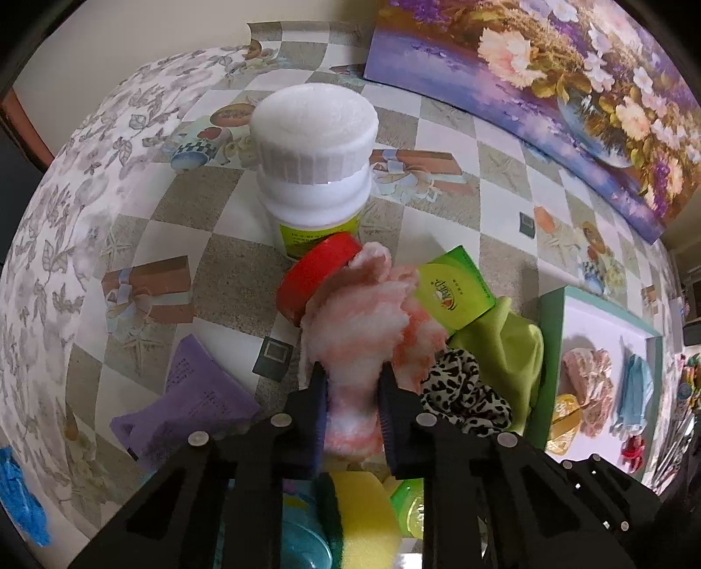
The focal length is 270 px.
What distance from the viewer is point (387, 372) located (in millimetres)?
105

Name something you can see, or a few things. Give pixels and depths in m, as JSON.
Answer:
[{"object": "tray", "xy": [553, 324], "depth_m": 0.163}, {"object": "white bottle", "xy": [316, 162], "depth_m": 0.083}]

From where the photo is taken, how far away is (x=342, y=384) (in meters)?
0.106

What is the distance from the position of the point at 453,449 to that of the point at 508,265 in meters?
0.181

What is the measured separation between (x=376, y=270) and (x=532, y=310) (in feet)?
0.508

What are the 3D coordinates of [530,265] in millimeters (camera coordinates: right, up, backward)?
(160, 32, -197)

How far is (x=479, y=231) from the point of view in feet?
0.650

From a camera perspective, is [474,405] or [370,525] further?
[474,405]

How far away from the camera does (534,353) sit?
5.36 inches

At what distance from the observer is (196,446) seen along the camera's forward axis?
0.204 ft

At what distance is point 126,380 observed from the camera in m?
0.141

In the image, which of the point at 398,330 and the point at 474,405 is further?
the point at 474,405

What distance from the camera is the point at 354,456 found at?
11.3 cm

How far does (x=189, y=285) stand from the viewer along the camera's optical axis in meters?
0.164

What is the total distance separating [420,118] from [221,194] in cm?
21.0

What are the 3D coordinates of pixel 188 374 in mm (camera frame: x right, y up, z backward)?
(-91, -42, -129)

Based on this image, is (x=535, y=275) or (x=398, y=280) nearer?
(x=398, y=280)
